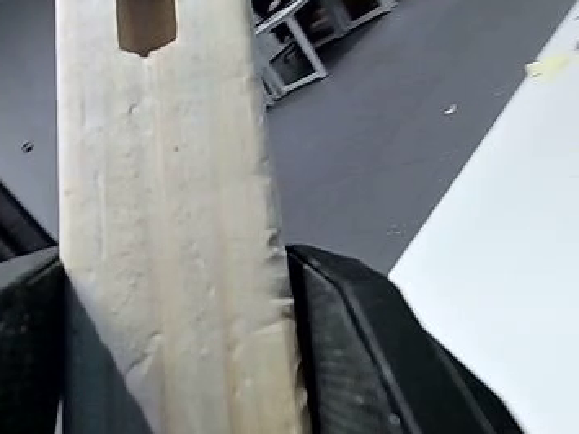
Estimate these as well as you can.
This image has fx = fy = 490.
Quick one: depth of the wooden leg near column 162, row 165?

roughly 86 mm

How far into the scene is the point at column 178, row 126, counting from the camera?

roughly 89 mm

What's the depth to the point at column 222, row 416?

roughly 72 mm

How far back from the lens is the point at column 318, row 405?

roughly 77 mm

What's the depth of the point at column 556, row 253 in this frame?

roughly 531 mm

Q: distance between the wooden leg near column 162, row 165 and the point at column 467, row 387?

roughly 58 mm

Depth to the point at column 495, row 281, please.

roughly 544 mm

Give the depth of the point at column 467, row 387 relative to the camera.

roughly 60 mm

